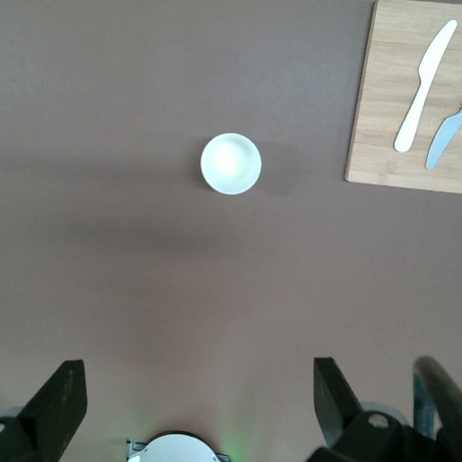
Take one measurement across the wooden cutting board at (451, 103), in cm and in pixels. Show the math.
True size ≈ 24.0 cm
Endpoints: (444, 190), (460, 5)
Apparent size = √((460 − 444)² + (190 − 5)²) = 186 px
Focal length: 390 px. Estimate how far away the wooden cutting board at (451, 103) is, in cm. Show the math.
Depth = focal length × true size / apparent size = 390 × 24.0 / 186 = 50.3 cm
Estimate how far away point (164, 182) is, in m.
0.58
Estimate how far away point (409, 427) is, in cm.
10.6
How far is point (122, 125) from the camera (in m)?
0.56
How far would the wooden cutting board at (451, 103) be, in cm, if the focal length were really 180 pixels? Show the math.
Depth = focal length × true size / apparent size = 180 × 24.0 / 186 = 23.2 cm
